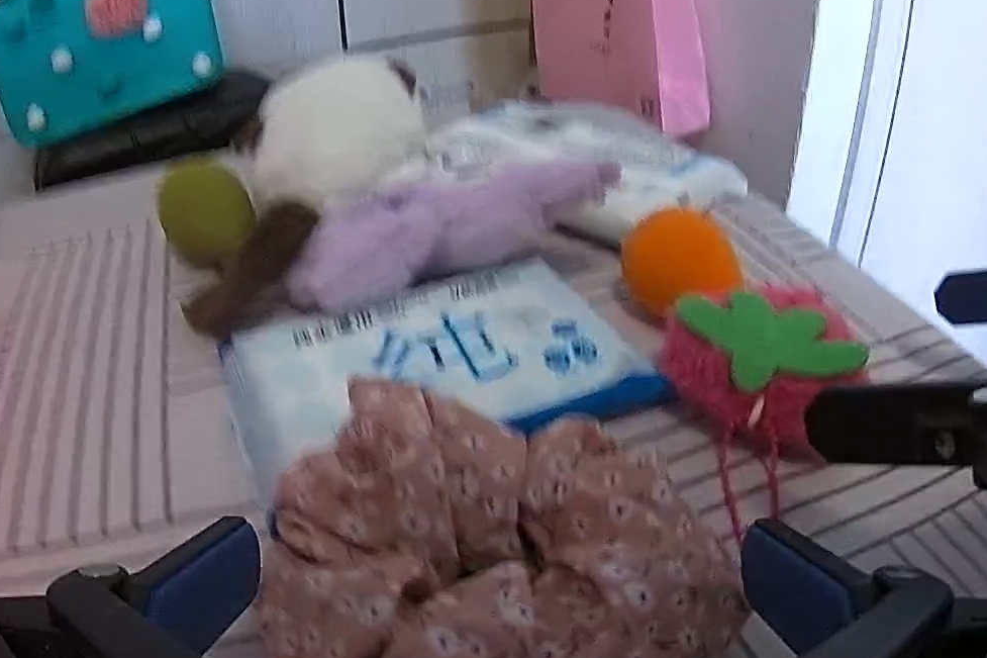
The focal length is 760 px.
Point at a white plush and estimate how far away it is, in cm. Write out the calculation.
Position in the image: (339, 120)
Opposite edges: (252, 169), (413, 96)
Size in the image = √((413 - 252)² + (169 - 96)²) = 177 px
Real size ≈ 7.1 cm
Distance from the camera = focal length × real size / size in the image = 760 × 7.1 / 177 = 30.5 cm
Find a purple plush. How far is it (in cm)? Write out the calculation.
Position in the image: (396, 239)
Opposite edges: (288, 274), (619, 173)
Size in the image = √((619 - 288)² + (274 - 173)²) = 346 px
Real size ≈ 12.3 cm
Distance from the camera = focal length × real size / size in the image = 760 × 12.3 / 346 = 27.0 cm
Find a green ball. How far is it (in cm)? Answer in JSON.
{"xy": [205, 207], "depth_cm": 28.9}
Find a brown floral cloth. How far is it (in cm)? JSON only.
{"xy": [424, 622], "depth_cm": 13.1}
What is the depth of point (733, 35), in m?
0.825
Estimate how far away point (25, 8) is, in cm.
70.2
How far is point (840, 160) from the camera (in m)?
0.818
